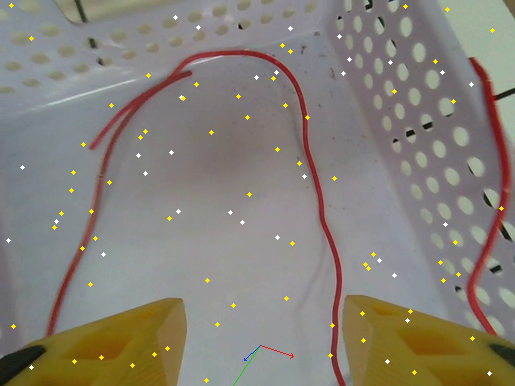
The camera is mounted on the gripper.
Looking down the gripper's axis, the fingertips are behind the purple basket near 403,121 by 0.110 metres.
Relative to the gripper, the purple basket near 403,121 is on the right.
